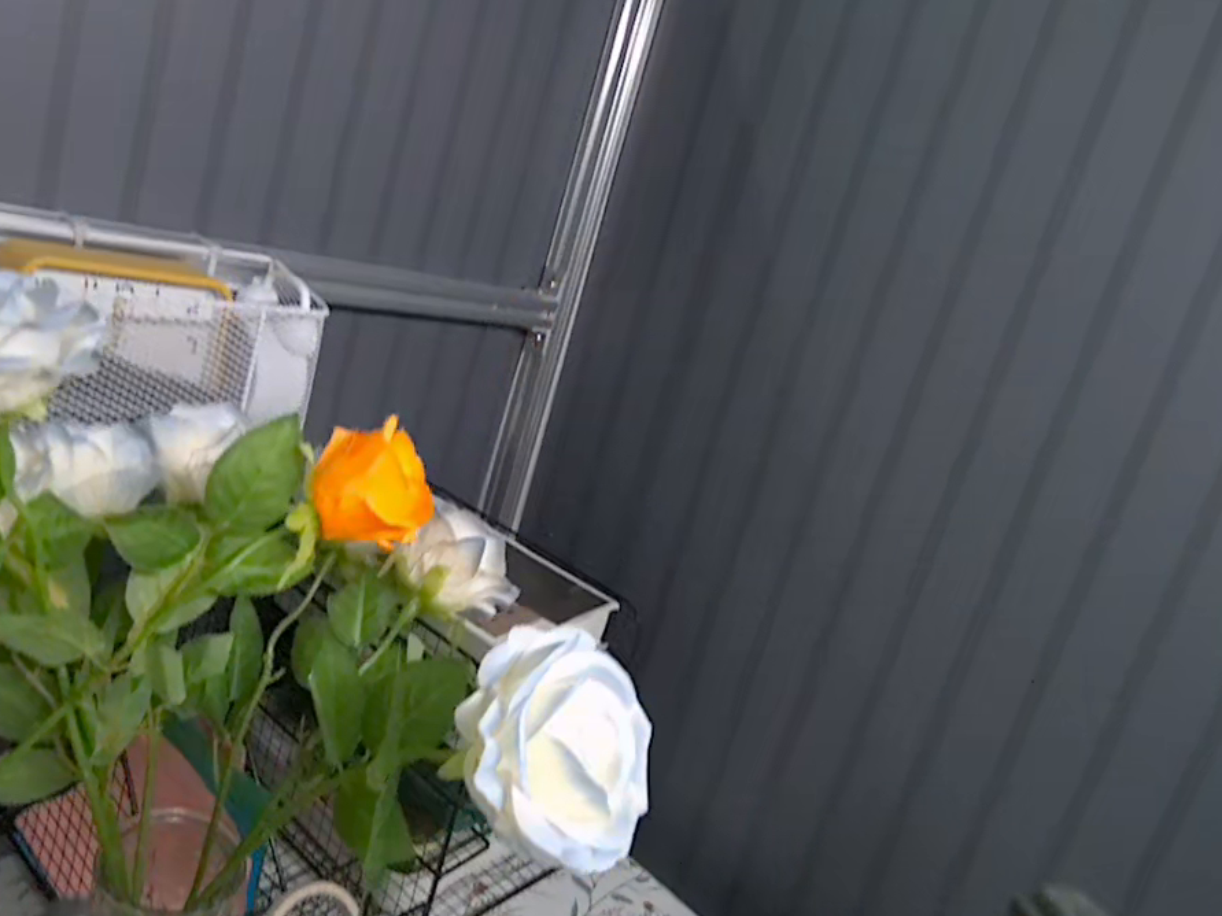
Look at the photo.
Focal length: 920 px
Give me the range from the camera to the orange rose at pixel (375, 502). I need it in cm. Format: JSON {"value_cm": 43.7}
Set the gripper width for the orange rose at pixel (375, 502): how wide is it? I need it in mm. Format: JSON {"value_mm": 55}
